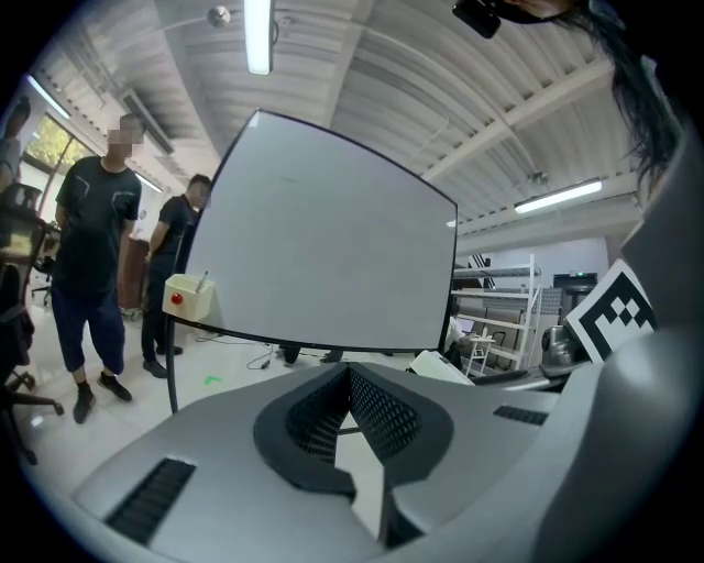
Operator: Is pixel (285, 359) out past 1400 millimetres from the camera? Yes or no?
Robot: Yes.
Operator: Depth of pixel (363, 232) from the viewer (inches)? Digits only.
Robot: 25.1
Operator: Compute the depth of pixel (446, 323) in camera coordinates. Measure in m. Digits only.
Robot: 0.822
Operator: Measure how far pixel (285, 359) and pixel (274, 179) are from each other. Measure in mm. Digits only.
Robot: 2252
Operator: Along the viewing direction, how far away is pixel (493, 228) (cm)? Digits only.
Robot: 310.9
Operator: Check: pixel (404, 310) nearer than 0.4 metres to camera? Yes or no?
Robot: No.
